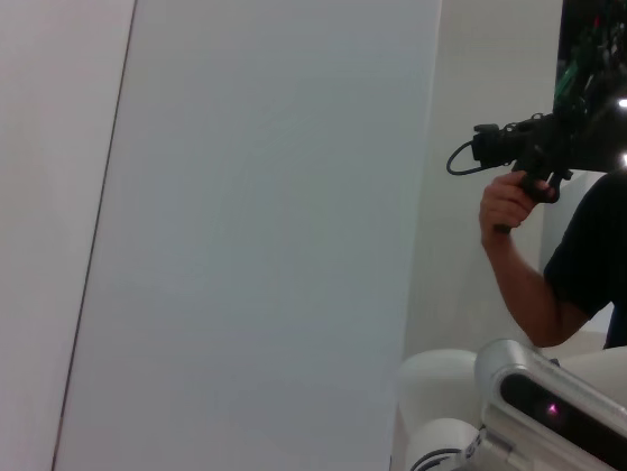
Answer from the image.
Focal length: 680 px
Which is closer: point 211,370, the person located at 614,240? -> Point 211,370.
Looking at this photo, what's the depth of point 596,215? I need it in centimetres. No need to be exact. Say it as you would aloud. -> One hundred one centimetres.
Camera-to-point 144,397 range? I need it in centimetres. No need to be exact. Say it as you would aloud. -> Eighty-two centimetres.
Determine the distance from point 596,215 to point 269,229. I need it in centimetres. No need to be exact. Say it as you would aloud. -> Fifty centimetres.
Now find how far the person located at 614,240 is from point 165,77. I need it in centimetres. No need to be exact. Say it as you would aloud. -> Sixty-six centimetres.
